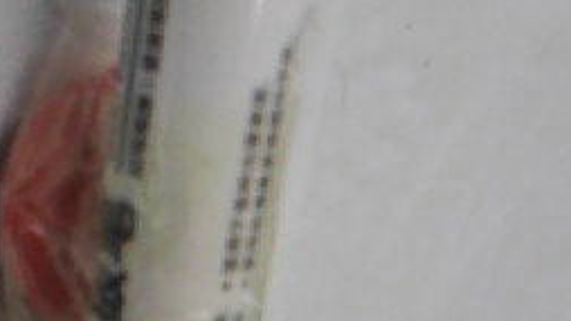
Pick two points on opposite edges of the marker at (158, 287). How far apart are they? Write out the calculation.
Physical span ≈ 1.5 cm
Endpoints: (93, 278), (262, 302)
Span in pixels = √((262 - 93)² + (302 - 278)²) = 171 px
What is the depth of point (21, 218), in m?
0.10
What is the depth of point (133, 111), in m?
0.09
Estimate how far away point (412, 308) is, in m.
0.15
